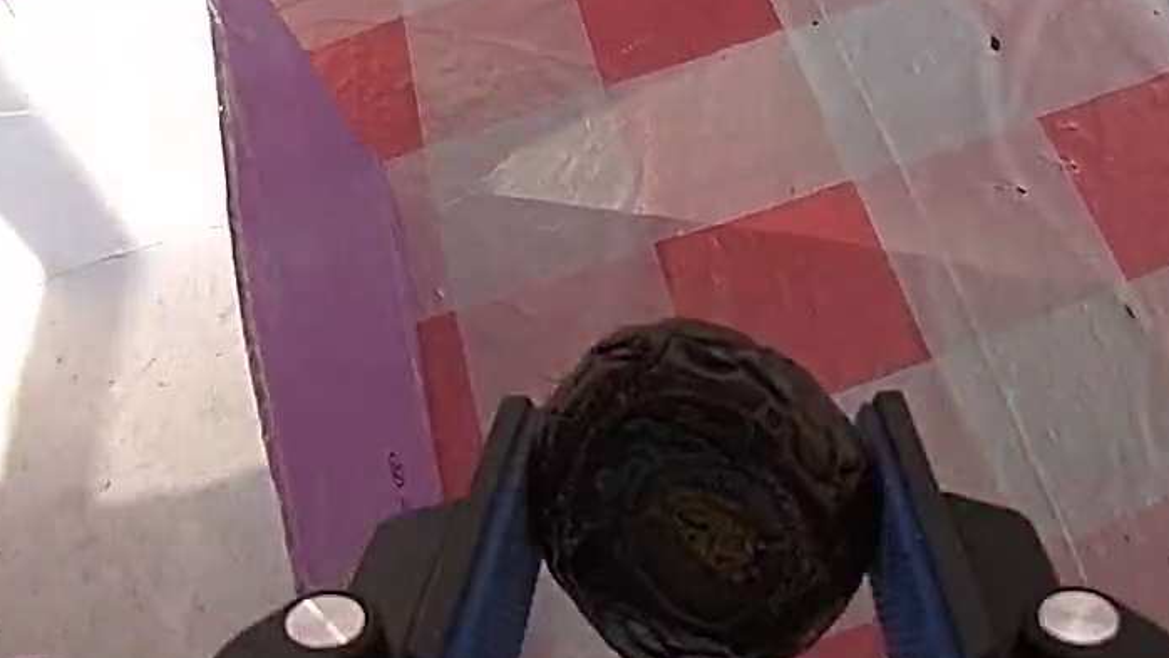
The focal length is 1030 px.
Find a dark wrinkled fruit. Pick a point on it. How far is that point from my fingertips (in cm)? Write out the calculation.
Where the fingertips would meet: at (705, 445), depth ≈ 13.1 cm
Dark wrinkled fruit: at (705, 523), depth ≈ 10.0 cm
Forward = object depth - fingertip depth = 10.0 - 13.1 = -3.1 cm
Right of the fingertips ≈ 0.0 cm
Down from the fingertips ≈ 0.0 cm
Distance = sqrt(forward^2 + right^2 + down^2) = sqrt((-3.1)^2 + 0.0^2 + 0.0^2) = 3.1 cm
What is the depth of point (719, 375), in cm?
10.5
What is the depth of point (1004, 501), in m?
0.232
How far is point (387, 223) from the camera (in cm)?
26.8
